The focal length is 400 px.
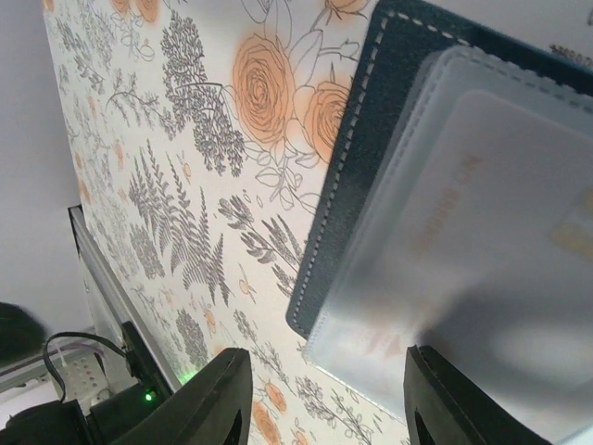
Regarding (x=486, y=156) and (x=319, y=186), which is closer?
(x=486, y=156)

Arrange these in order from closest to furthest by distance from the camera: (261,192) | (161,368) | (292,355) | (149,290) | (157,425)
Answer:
(157,425) < (261,192) < (292,355) < (149,290) < (161,368)

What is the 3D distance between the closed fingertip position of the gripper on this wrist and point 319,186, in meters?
0.066

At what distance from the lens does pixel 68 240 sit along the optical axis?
621 millimetres

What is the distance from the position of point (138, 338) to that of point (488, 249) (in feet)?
1.496

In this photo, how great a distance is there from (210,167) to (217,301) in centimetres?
8.9

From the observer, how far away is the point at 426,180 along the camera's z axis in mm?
71

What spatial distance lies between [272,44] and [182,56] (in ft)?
0.245

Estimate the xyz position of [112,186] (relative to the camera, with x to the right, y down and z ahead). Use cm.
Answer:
(-16.6, -3.2, 37.3)

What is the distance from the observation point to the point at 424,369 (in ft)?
0.257

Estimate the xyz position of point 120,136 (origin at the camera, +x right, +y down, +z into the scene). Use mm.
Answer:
(-131, -64, 308)

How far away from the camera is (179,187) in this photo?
24.5cm

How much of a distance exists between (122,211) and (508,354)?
0.355m

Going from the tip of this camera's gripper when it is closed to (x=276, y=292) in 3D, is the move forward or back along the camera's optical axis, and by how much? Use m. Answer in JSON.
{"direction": "forward", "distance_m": 0.093}

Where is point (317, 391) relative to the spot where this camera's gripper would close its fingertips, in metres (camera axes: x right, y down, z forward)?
(0.001, 0.044, 0.089)

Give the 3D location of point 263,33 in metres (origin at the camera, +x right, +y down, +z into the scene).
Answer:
(-0.011, -0.067, 0.142)

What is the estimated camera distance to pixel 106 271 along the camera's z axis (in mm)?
513

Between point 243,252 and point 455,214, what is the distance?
144mm

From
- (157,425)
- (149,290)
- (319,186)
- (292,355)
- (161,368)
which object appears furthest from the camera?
(161,368)

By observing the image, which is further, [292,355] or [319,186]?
[292,355]

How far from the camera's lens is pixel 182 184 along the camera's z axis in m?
0.240

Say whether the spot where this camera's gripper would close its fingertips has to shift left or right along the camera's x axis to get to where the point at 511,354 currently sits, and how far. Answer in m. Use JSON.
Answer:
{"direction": "right", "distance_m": 0.036}

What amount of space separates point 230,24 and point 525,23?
114 millimetres

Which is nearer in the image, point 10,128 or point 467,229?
point 467,229

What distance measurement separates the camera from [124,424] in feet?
1.292

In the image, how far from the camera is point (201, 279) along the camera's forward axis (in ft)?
0.858

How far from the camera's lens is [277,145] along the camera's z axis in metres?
0.154
